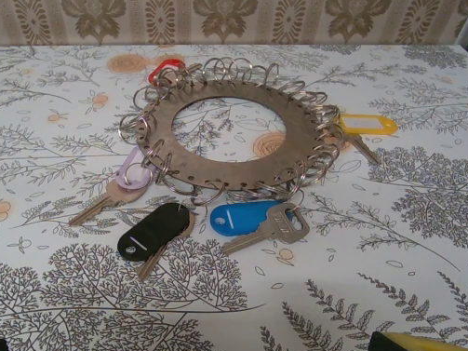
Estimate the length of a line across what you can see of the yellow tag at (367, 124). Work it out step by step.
Real size ≈ 4.5 cm
Endpoints: (339, 123), (396, 125)
Apparent size = √((396 − 339)² + (125 − 123)²) = 57 px
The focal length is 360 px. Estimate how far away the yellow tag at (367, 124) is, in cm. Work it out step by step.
Depth = focal length × real size ÷ apparent size = 360 × 4.5 ÷ 57 = 28.4 cm
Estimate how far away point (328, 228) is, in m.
0.21
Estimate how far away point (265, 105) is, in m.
0.30
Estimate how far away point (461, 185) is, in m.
0.24
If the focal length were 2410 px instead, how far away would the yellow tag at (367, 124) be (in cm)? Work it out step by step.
Depth = focal length × real size ÷ apparent size = 2410 × 4.5 ÷ 57 = 190.3 cm
